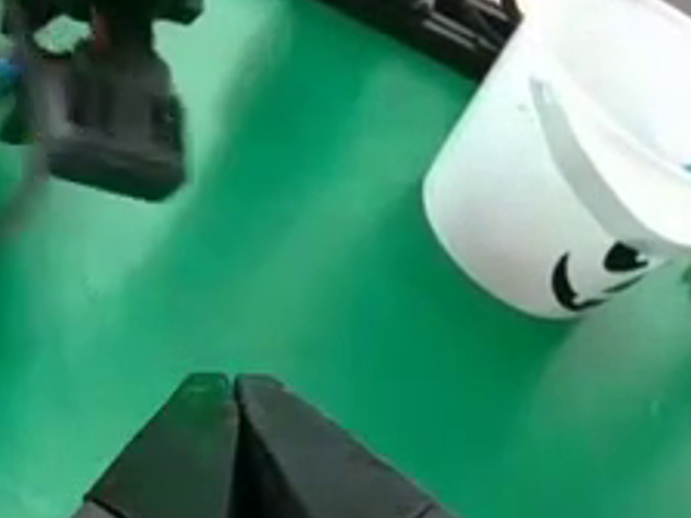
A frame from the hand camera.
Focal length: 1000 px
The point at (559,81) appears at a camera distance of 44 centimeters.
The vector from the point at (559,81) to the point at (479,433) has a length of 15 centimeters.
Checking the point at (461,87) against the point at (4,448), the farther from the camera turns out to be the point at (461,87).
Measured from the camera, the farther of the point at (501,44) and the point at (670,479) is the point at (501,44).
